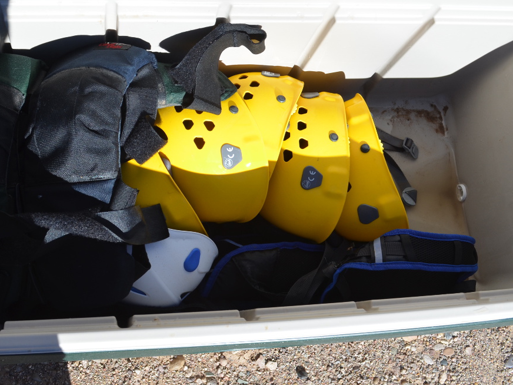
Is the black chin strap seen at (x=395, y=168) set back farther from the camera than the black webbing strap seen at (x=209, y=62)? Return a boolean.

True

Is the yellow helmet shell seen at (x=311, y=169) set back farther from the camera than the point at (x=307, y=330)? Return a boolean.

True

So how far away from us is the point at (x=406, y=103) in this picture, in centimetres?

102.3

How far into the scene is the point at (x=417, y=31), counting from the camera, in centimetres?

85.0

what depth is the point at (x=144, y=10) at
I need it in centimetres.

78.0

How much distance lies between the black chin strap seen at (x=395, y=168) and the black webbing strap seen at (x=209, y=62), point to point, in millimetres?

381

